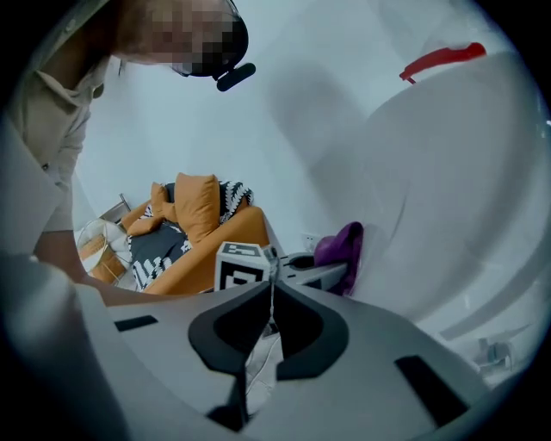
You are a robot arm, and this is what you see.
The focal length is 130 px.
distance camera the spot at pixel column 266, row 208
Around 522 mm.
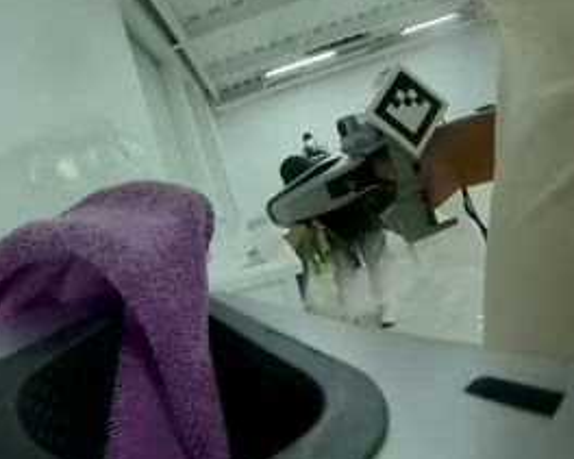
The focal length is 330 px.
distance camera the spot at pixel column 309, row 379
Around 82 mm.
